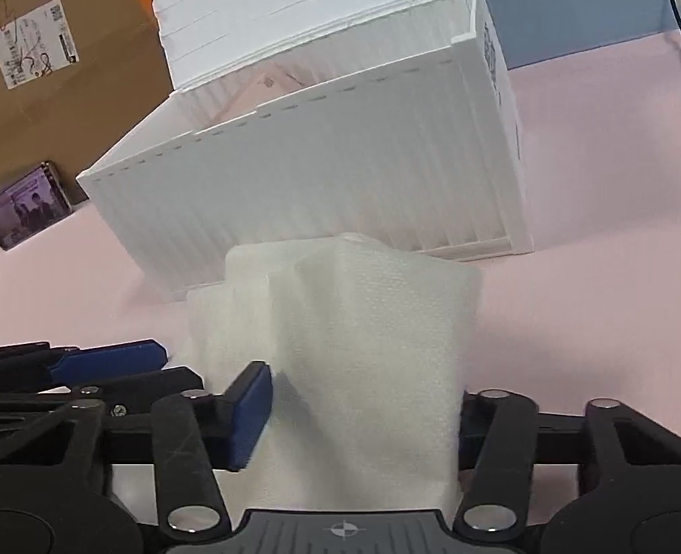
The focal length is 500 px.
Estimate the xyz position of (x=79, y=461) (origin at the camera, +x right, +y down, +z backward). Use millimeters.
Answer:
(-39, 28, -65)

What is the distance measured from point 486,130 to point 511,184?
25 millimetres

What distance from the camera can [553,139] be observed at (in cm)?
25.5

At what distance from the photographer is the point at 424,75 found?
16.2cm

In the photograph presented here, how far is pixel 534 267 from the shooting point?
19.3 centimetres

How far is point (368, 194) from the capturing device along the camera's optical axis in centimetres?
20.3

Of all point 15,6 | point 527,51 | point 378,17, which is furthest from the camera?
point 15,6

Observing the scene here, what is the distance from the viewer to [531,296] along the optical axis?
0.183 m

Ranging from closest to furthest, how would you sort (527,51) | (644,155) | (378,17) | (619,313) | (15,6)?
(619,313), (644,155), (378,17), (527,51), (15,6)

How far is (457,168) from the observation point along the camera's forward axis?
0.184 meters

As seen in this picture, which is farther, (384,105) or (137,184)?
(137,184)

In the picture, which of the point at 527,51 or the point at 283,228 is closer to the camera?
the point at 283,228

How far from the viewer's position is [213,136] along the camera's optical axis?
203mm

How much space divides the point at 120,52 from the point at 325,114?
0.366 m

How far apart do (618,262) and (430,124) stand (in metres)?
0.090

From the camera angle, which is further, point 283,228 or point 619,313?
point 283,228

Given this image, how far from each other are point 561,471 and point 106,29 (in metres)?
0.508

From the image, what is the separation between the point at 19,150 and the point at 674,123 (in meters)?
0.675

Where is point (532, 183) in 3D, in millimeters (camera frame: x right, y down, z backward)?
(95, -46, -234)

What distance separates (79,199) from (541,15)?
56.0 cm

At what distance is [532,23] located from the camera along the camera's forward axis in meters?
0.323

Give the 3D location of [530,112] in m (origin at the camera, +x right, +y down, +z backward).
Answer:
(0.119, -0.102, -0.288)

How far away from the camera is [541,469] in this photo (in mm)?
121
